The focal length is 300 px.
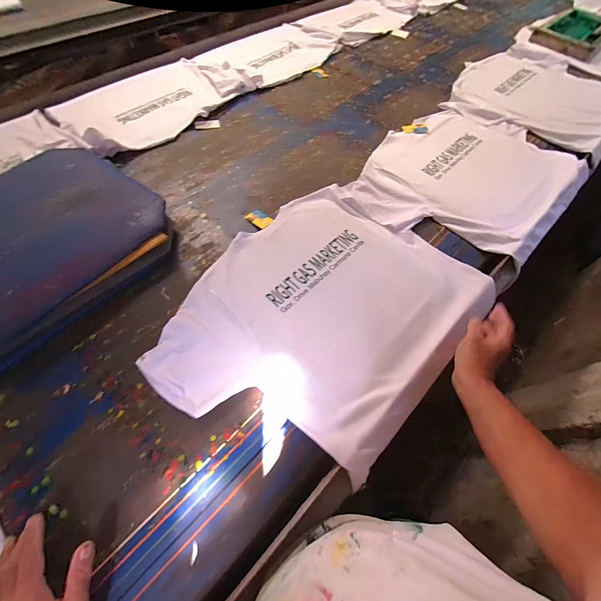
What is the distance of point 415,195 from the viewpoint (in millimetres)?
752

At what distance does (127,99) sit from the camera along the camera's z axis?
93.7 cm

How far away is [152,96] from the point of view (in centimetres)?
95.4

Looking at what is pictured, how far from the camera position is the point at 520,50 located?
1159 mm

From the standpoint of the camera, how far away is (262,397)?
0.519 m

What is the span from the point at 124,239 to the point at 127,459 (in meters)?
0.406

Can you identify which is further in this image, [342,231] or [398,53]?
[398,53]

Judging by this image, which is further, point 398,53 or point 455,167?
point 398,53

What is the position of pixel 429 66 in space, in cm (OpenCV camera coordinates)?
(48.4, -88.0, 112.8)

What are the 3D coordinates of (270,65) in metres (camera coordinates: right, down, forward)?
(-0.105, -0.822, 1.047)

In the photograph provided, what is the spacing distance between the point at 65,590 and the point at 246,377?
0.324 metres

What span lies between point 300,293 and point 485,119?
86.8 cm

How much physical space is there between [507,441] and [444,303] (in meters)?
0.269

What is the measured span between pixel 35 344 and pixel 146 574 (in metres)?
0.408

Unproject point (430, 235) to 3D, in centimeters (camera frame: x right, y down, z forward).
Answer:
(31.0, -15.5, 71.7)

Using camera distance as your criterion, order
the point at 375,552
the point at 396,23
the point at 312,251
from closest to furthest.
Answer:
the point at 375,552
the point at 312,251
the point at 396,23

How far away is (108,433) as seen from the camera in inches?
19.08

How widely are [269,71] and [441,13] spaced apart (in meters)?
1.016

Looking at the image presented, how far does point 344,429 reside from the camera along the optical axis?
1.555ft

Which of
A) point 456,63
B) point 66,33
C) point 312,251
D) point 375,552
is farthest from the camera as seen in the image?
point 66,33

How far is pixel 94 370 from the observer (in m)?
0.532

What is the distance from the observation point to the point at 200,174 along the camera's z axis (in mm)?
791

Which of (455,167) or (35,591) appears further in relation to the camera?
(455,167)
